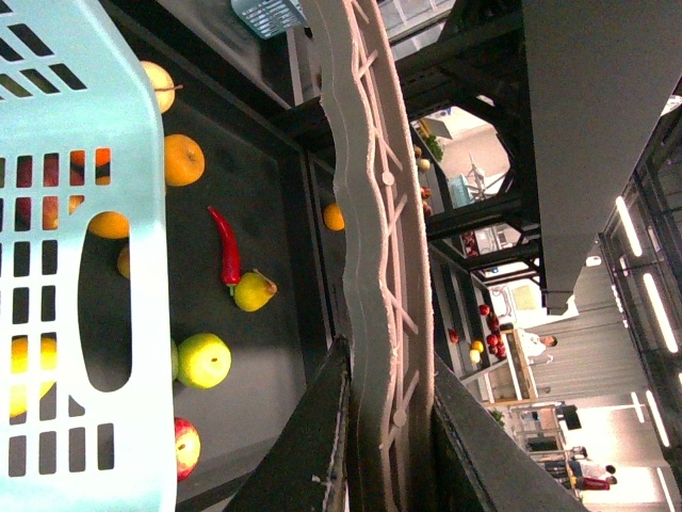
### Depth to the spot at 169,63, please.
685 millimeters.

### What's farther from the viewpoint: the spot at 537,116 or the spot at 19,457?
The spot at 537,116.

### For this photo, is the spot at 341,90 or the spot at 257,315 closer to the camera?
The spot at 341,90.

### What's the as-the-crow-flies distance from the spot at 537,116 to the spot at 169,63?
583 millimeters.

### Estimate the true distance between the spot at 257,315 and the spot at 158,446.
564 millimeters.

### Depth check: which is nearer the camera, the spot at 346,357 or the spot at 158,446?
The spot at 346,357.

